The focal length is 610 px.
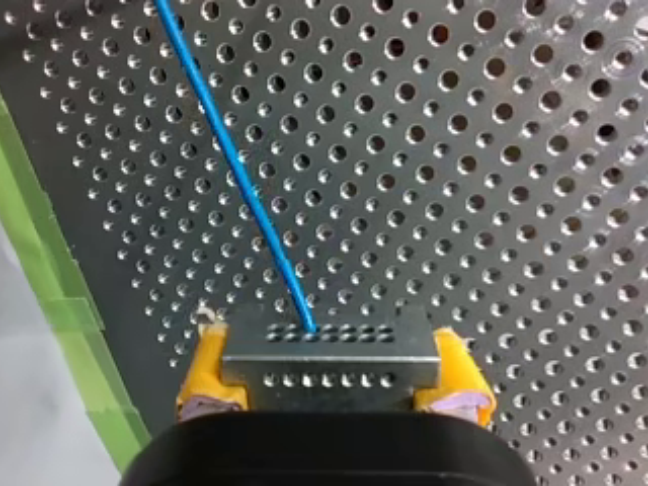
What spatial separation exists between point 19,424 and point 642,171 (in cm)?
46.5

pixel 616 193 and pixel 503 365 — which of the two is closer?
pixel 616 193

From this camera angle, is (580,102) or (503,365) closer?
(580,102)

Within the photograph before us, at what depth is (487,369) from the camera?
33.8cm

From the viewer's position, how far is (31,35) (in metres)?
0.324

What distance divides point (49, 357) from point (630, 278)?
372 millimetres

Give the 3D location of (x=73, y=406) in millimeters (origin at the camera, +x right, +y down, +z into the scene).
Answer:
(-183, 119, 444)

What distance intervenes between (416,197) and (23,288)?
27.2cm

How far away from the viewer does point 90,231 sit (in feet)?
1.211

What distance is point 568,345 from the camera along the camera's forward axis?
0.318m

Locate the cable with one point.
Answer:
(233, 160)

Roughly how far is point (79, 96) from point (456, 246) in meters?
0.215

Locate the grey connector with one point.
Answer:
(331, 355)

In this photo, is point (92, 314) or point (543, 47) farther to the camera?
point (92, 314)

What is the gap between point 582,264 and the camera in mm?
300

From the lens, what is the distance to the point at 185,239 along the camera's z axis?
35.4 cm

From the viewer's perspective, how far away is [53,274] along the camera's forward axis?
393 millimetres

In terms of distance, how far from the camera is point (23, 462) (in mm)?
496

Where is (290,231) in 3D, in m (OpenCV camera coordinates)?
(-0.018, -0.006, 0.333)
